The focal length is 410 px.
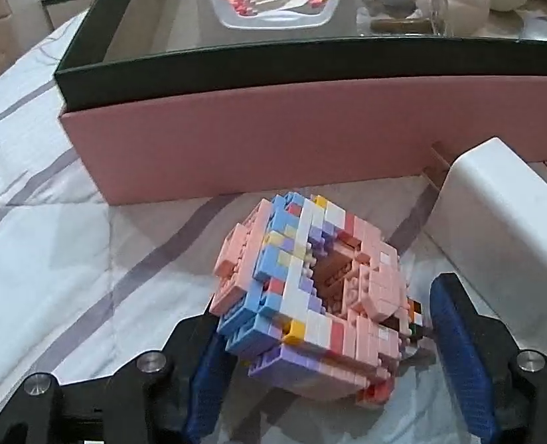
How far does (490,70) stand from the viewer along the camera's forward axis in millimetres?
106

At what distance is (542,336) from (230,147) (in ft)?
0.387

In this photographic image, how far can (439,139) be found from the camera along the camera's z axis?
12.9 cm

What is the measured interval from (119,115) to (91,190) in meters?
0.050

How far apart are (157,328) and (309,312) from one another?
56mm

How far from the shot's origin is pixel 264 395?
0.107m

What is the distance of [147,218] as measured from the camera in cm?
14.2

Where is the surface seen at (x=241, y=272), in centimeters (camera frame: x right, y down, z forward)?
(-0.7, 1.1, 8.9)

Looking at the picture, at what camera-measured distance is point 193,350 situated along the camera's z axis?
89 mm

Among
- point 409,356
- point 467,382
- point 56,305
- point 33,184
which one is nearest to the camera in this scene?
point 467,382

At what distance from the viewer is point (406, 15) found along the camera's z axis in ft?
0.578

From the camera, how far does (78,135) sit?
0.117m

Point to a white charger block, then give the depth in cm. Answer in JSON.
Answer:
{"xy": [520, 215], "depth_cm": 9.4}

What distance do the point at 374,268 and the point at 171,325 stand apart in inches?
2.46

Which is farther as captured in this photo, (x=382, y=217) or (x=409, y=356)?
(x=382, y=217)

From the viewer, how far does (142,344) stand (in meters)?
0.116

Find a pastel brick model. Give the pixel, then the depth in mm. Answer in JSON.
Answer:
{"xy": [311, 295], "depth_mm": 89}

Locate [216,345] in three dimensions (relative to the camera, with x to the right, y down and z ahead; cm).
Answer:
(-1.4, 2.9, 9.2)

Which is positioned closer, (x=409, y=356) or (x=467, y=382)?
(x=467, y=382)
